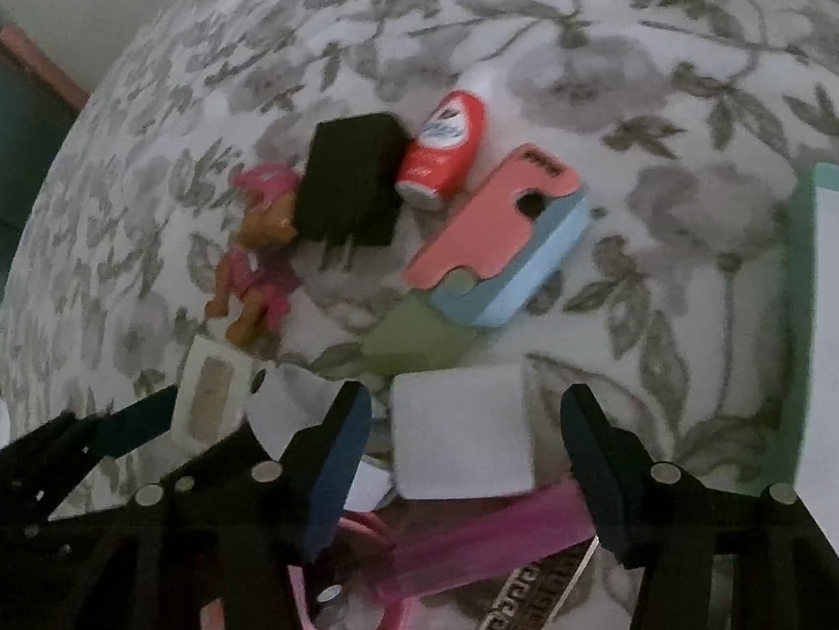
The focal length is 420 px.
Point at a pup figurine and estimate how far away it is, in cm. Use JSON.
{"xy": [254, 271], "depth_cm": 16.3}
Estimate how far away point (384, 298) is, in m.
0.169
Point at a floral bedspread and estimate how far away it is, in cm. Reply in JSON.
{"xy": [692, 57], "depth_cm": 16.0}
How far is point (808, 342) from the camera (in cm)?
9.4
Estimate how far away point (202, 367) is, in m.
0.150
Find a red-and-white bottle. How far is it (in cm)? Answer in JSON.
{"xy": [440, 156], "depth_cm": 16.2}
